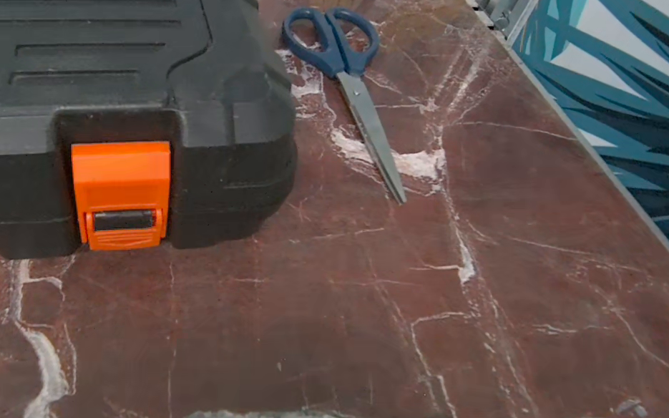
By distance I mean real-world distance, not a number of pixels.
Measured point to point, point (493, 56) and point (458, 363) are 9.6 inches apart.
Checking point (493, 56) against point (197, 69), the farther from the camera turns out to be point (493, 56).
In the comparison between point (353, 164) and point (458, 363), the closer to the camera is point (458, 363).
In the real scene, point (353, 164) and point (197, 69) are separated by 5.1 inches, point to point.
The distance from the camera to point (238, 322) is 8.2 inches.
